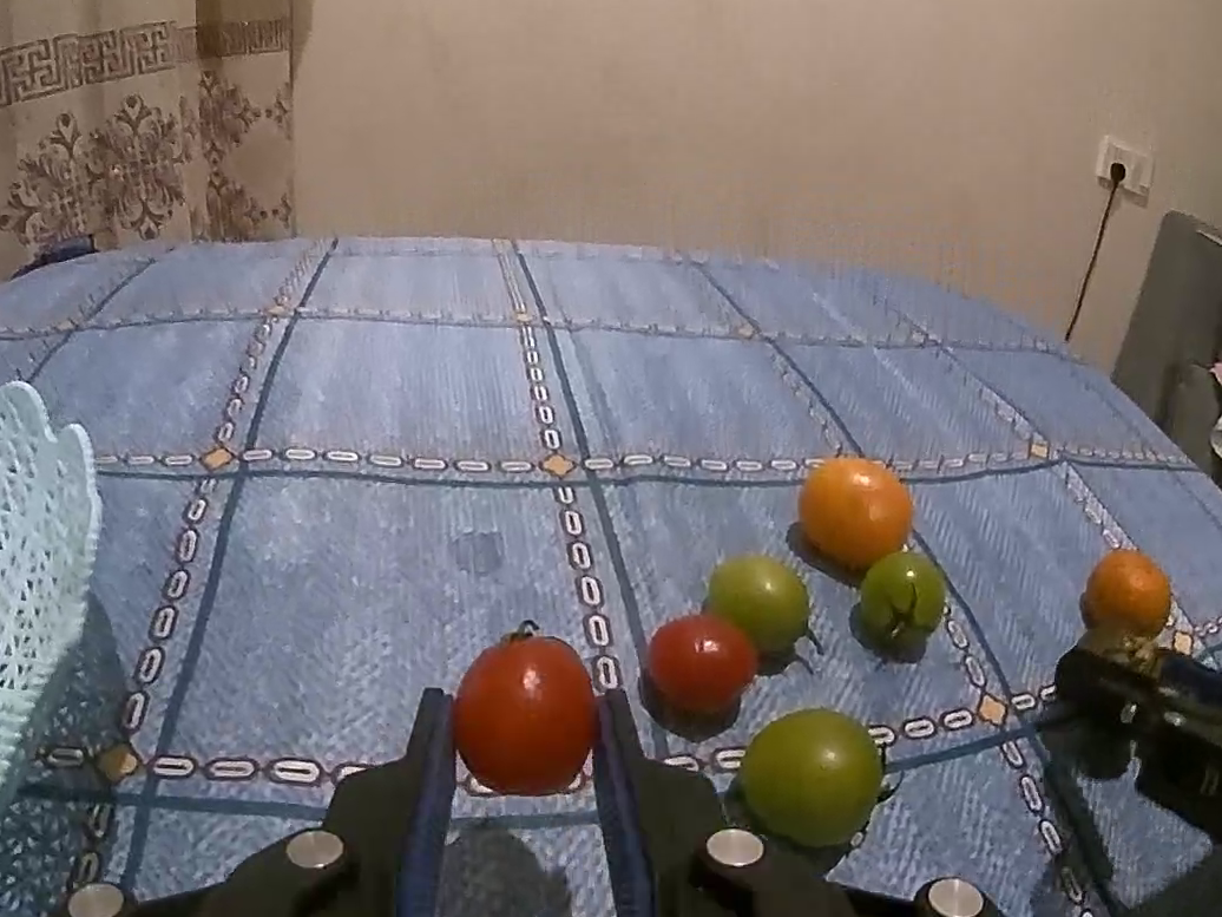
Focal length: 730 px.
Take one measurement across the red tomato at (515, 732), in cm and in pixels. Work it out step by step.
Actual size ≈ 2.7 cm
Edge pixels: (486, 785), (566, 644)
Apparent size = √((566 - 486)² + (785 - 644)²) = 162 px
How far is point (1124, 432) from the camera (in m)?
0.339
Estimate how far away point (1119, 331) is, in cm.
114.2
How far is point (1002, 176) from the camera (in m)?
0.981
